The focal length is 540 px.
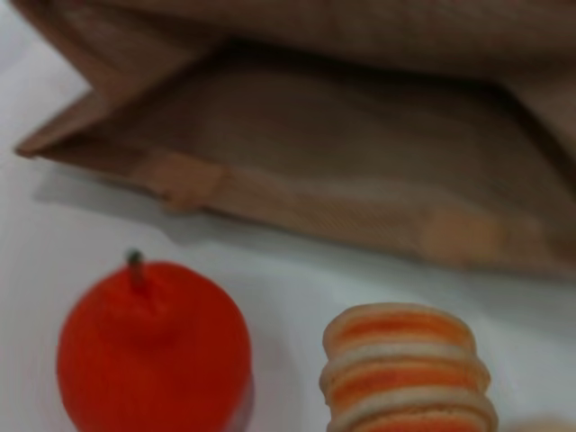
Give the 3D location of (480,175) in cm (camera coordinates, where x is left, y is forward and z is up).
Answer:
(-12.2, 35.8, 2.7)

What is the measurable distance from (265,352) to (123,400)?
0.092 m

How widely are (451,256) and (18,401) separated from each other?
0.245 metres

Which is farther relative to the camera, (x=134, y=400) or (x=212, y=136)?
(x=212, y=136)

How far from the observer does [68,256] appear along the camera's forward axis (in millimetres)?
328

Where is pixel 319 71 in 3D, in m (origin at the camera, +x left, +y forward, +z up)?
(-0.019, 0.399, 0.107)

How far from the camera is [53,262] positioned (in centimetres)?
32.5

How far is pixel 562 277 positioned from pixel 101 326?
261mm

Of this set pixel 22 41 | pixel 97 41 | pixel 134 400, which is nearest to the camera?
pixel 134 400

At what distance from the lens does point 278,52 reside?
1.309ft

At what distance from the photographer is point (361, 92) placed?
393mm

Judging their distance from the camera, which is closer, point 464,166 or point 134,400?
point 134,400

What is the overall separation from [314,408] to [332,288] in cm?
7.1

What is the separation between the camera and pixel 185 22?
12.33 inches

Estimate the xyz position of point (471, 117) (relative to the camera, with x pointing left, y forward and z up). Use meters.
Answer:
(-0.125, 0.387, 0.071)

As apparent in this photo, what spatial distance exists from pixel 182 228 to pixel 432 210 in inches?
6.18

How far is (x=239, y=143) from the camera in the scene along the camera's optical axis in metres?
0.361

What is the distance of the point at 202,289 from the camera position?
24.9cm

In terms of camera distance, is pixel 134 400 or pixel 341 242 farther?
pixel 341 242

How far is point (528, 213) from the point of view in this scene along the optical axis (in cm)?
34.2

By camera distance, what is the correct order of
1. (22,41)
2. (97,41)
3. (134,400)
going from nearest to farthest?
(134,400) → (97,41) → (22,41)

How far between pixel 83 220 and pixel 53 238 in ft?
0.068

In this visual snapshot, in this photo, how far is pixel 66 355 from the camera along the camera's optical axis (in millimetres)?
235
